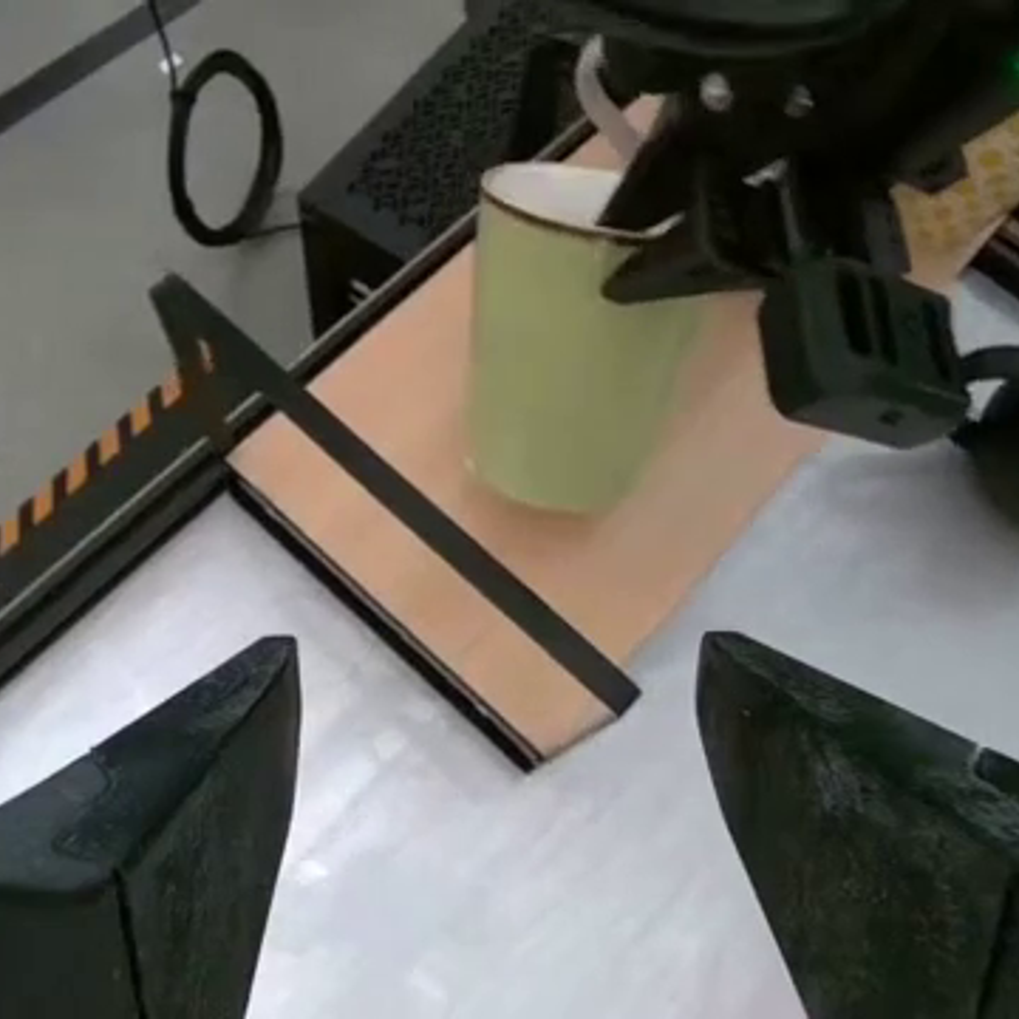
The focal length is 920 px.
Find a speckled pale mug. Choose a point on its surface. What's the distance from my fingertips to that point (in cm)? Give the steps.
Where the fingertips would meet: pixel (505, 678), depth: about 11.0 cm
Speckled pale mug: pixel (573, 352), depth: about 34.1 cm
Ahead = object depth - fingertip depth = 34.1 - 11.0 = 23.1 cm
Right of the fingertips: about 4.7 cm
Down from the fingertips: about -8.1 cm
Total distance = sqrt(ahead^2 + right^2 + down^2) = sqrt(23.1^2 + 4.7^2 + (-8.1)^2) = 24.9 cm
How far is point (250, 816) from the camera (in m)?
0.085
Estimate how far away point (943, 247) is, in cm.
48.7
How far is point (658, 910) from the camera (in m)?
0.408
